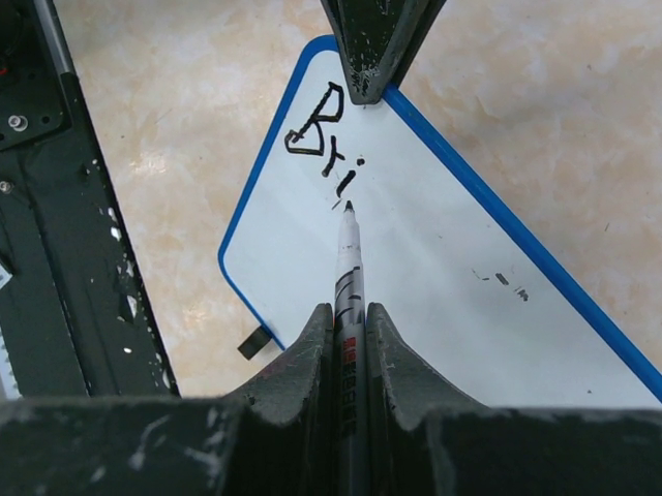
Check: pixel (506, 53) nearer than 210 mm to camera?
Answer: no
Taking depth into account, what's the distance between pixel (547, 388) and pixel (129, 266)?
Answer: 323 mm
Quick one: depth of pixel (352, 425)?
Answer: 96 mm
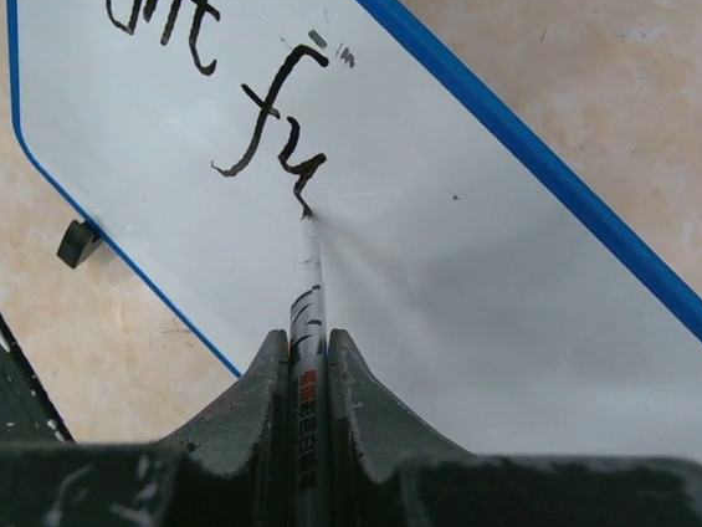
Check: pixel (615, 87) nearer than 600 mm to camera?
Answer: yes
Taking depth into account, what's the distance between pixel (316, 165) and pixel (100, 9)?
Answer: 99 mm
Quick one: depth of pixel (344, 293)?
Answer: 200 mm
